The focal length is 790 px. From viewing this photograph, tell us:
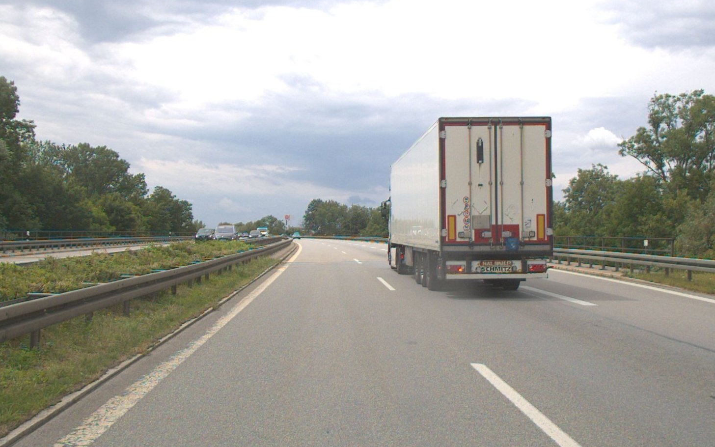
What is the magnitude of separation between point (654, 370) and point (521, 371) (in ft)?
5.09

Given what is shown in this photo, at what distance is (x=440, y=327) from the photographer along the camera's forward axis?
13.5 m

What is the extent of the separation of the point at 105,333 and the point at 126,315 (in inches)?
77.7

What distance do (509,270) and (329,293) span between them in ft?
18.9

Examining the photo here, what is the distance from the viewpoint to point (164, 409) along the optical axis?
714cm

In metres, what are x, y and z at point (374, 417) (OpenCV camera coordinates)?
(0.15, 1.61, 6.89)

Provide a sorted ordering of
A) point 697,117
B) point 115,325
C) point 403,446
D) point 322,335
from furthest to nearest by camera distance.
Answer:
point 697,117
point 322,335
point 115,325
point 403,446

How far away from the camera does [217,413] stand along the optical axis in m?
6.94

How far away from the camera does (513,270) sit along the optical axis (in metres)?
17.3

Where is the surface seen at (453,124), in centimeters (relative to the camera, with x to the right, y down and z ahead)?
(207, -202, 1704)

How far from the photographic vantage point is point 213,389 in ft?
26.3

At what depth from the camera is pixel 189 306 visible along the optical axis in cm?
1559

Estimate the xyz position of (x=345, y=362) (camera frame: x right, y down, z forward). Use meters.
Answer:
(-0.15, 1.65, 9.88)

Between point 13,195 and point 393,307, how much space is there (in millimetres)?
65862

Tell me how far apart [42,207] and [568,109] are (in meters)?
71.0

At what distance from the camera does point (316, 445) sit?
5.96 metres

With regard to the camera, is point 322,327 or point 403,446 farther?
point 322,327

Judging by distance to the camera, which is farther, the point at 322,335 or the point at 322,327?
the point at 322,327

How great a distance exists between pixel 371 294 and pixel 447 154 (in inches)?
194

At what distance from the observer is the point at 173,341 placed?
11.6m

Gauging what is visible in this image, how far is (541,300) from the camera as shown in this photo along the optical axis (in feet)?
59.7

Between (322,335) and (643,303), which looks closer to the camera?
(322,335)

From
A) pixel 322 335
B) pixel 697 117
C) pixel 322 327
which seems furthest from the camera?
pixel 697 117
